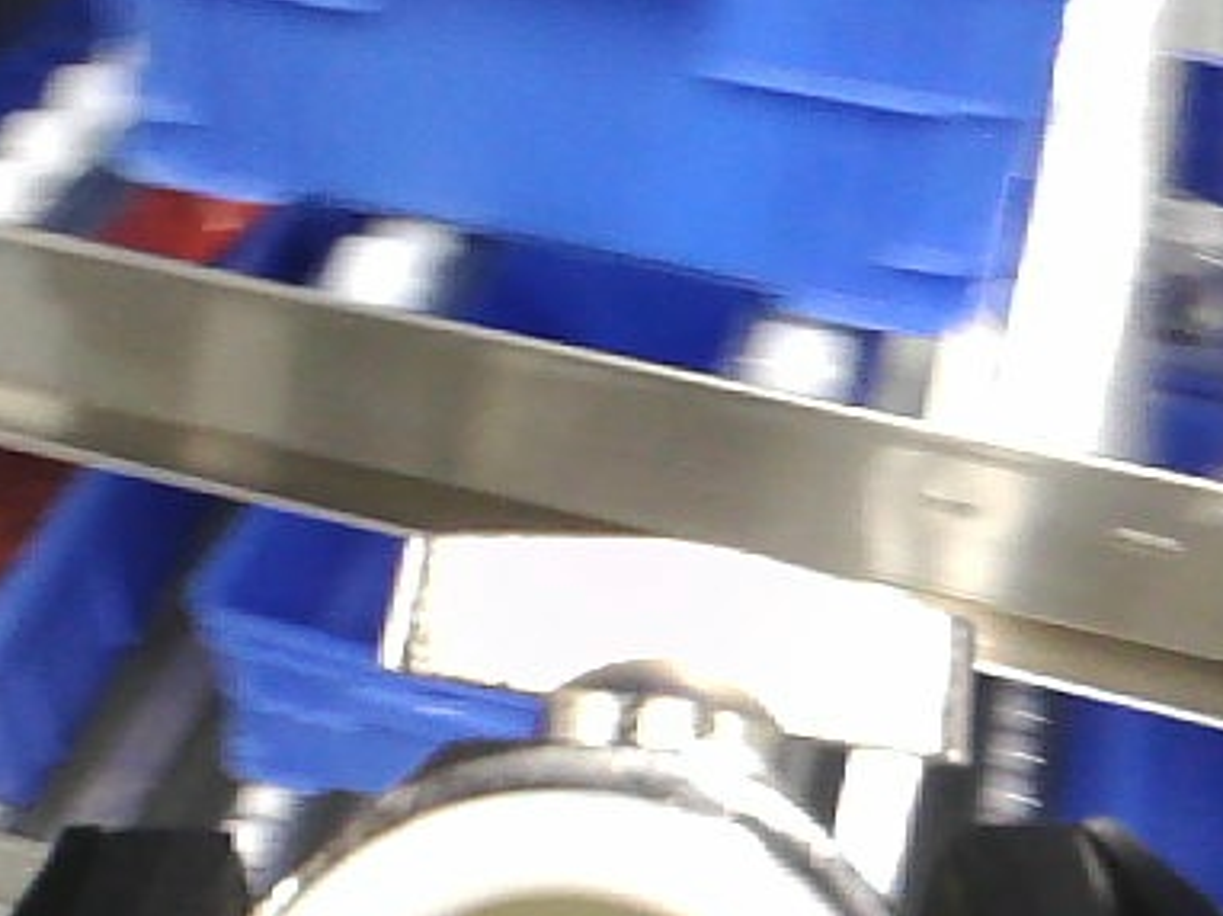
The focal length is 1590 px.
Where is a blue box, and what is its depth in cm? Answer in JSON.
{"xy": [731, 33], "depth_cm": 47.7}
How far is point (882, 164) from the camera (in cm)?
49.5
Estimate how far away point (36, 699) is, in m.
0.929
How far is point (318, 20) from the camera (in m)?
0.514
